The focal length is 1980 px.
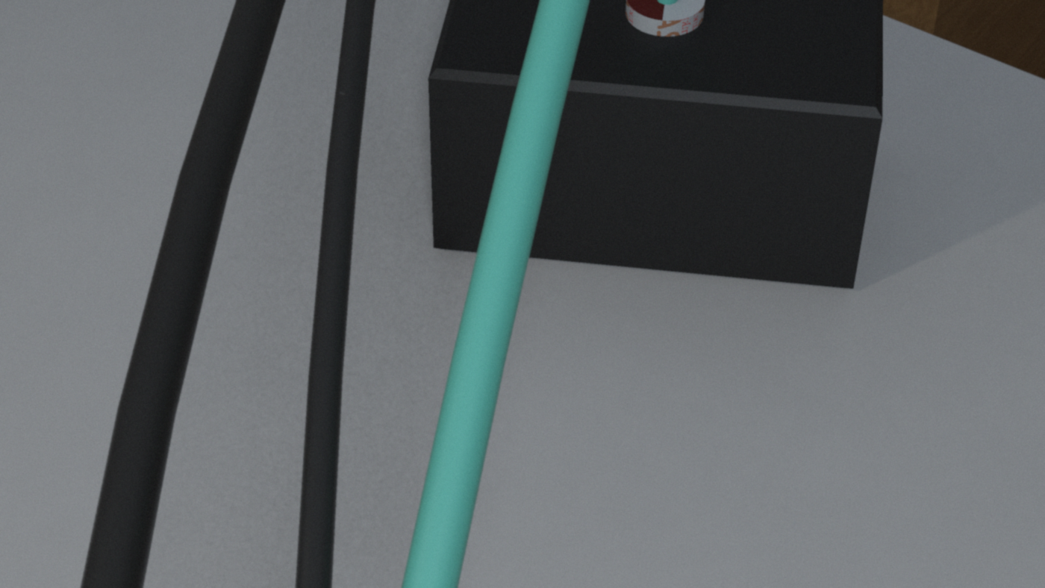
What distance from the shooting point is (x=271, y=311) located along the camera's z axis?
53.1 cm

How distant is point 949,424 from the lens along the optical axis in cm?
50.3

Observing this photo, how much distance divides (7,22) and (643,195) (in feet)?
0.745

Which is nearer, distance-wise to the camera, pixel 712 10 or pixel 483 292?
pixel 483 292

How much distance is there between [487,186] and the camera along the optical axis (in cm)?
52.9

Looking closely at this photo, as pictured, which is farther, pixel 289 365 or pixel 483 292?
pixel 289 365

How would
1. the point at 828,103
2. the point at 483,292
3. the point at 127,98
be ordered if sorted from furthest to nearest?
the point at 127,98 → the point at 828,103 → the point at 483,292

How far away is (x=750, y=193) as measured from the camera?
20.40 inches

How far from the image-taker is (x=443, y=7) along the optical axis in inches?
24.87

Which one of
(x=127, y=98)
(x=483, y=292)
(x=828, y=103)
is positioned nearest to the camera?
(x=483, y=292)

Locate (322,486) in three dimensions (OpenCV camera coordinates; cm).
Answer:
(-2.1, 2.0, 20.9)

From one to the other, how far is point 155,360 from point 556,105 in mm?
54

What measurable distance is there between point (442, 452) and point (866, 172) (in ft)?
1.044

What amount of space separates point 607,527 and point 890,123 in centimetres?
18.0

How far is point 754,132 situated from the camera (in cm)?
50.4

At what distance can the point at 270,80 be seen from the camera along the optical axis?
0.604 metres

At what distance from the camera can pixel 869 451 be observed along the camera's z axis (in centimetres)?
49.6

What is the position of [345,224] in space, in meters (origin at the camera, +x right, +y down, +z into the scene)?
(-0.021, -0.008, 0.230)

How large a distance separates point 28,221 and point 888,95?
0.845 feet

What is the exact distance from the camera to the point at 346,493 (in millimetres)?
485

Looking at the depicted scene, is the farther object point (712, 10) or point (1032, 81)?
point (1032, 81)

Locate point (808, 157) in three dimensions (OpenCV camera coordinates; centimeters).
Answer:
(7.3, -3.5, 50.7)

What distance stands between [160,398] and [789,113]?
307mm
